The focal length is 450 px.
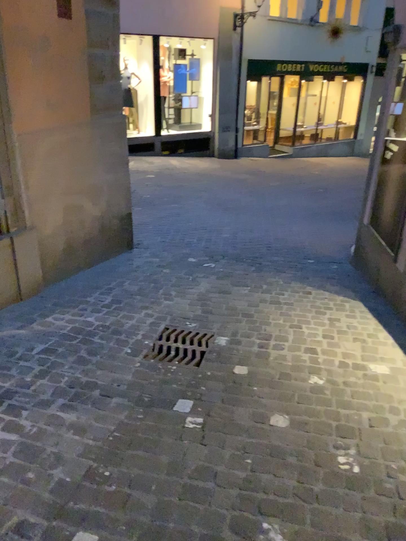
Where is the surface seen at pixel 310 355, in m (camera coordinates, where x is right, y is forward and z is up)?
(0.68, 2.78, -0.56)

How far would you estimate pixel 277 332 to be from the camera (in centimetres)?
309

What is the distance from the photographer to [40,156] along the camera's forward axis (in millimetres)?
3236

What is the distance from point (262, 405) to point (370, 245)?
2.58m

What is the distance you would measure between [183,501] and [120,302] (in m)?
1.95

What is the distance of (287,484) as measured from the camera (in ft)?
5.80

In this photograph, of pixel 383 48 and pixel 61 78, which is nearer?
pixel 61 78

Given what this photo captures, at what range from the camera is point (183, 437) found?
2.03 metres

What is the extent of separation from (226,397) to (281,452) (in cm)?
48

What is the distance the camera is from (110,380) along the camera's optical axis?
2447 mm

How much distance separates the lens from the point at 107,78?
392cm

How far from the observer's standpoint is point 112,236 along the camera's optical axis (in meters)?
4.45

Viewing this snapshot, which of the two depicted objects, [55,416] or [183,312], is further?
[183,312]

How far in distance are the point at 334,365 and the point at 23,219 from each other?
231cm

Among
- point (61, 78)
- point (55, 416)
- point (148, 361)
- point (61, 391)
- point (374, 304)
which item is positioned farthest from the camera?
point (374, 304)

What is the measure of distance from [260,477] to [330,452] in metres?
0.36

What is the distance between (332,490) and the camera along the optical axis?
1.74m

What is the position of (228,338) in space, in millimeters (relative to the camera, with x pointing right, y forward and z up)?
(177, 3016, -496)

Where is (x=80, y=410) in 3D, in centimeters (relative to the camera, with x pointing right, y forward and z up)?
(-59, 217, -70)

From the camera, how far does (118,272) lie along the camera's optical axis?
13.4ft

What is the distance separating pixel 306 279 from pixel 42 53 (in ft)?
9.28

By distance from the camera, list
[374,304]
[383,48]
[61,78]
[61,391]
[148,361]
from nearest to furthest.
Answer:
[61,391] → [148,361] → [61,78] → [374,304] → [383,48]

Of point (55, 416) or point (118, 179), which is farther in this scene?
point (118, 179)
